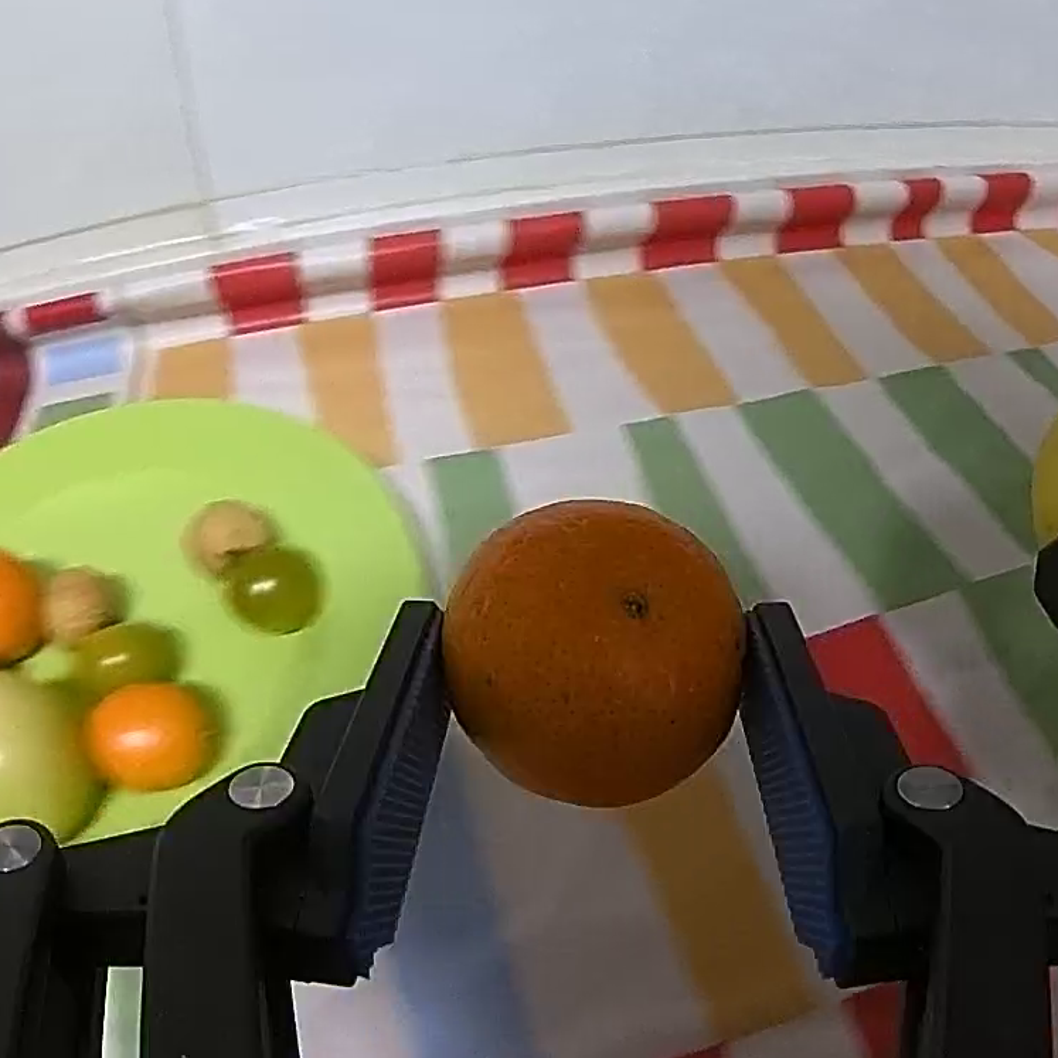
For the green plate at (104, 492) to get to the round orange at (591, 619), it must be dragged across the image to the right.
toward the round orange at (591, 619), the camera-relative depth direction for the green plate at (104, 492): closer
